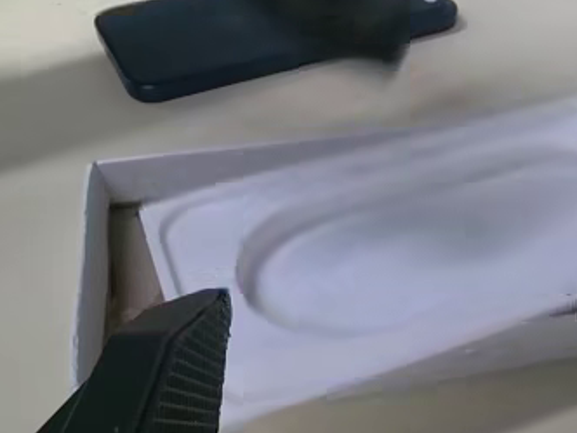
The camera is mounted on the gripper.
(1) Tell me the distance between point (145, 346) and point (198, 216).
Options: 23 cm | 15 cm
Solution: 15 cm
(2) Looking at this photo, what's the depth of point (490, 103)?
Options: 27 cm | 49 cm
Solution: 27 cm
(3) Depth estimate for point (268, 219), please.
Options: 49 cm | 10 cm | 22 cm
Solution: 22 cm
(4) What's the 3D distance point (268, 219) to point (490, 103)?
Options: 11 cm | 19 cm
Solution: 11 cm
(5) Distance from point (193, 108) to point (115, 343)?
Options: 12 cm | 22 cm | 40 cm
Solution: 22 cm
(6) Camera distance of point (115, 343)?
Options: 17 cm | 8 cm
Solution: 8 cm
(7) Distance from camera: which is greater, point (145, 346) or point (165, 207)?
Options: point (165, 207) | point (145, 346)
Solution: point (165, 207)
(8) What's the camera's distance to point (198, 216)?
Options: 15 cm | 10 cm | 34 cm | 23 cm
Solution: 23 cm
